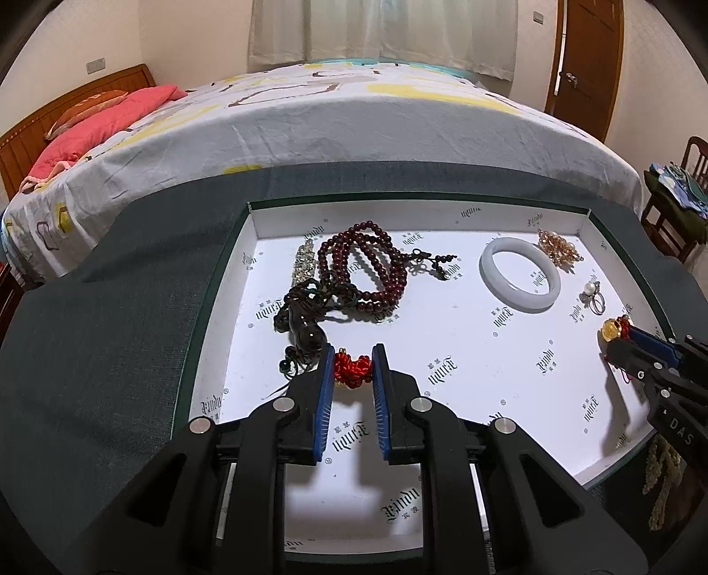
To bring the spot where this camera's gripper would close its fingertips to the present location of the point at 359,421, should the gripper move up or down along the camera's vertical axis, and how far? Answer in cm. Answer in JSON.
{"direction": "down", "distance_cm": 3.0}

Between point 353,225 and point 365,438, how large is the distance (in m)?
0.14

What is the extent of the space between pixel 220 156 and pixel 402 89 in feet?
1.05

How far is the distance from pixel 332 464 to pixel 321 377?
0.05 m

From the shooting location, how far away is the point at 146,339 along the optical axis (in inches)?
5.80

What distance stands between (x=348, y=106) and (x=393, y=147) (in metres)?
0.08

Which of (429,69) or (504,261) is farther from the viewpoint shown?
(429,69)

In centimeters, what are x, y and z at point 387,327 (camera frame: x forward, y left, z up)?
(15.5, -1.9, -2.4)

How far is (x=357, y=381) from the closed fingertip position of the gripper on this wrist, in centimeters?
1.8

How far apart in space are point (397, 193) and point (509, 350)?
13.4 cm

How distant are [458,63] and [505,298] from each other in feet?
5.68

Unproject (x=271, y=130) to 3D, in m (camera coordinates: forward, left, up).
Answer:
(0.328, 0.118, 0.220)

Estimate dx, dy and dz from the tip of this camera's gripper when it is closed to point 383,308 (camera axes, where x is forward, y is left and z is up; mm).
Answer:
(29, -17, 21)

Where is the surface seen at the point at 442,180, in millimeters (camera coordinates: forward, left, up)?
(297, -104, 126)

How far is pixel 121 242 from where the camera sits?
0.24 metres

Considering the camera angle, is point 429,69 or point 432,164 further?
point 429,69

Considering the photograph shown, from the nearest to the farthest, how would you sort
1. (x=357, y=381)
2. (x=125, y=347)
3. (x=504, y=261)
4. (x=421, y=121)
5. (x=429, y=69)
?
1. (x=357, y=381)
2. (x=125, y=347)
3. (x=504, y=261)
4. (x=421, y=121)
5. (x=429, y=69)

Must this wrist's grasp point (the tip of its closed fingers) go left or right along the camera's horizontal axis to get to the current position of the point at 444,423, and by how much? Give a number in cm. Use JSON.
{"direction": "right", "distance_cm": 2.5}

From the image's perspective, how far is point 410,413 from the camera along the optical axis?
72mm

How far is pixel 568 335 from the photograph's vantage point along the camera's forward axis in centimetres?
14.4

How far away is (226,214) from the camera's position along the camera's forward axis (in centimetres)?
25.6

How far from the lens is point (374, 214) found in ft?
0.66

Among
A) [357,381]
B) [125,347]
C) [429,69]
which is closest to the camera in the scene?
[357,381]

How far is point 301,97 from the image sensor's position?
357mm

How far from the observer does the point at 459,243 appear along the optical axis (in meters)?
0.20

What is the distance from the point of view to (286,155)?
1.131ft

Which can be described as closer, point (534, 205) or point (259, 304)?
point (259, 304)
